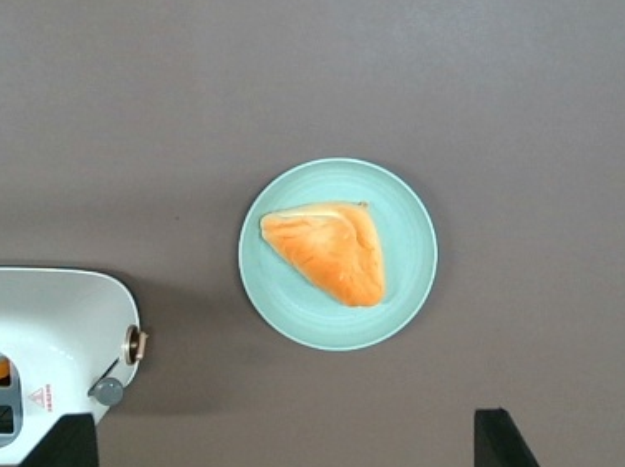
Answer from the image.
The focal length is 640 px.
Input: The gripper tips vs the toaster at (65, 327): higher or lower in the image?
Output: lower
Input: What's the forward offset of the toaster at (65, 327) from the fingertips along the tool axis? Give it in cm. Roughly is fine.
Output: about 37 centimeters
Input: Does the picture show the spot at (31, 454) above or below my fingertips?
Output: below
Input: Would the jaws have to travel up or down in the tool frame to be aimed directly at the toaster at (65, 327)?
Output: down
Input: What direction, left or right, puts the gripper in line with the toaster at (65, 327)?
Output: left
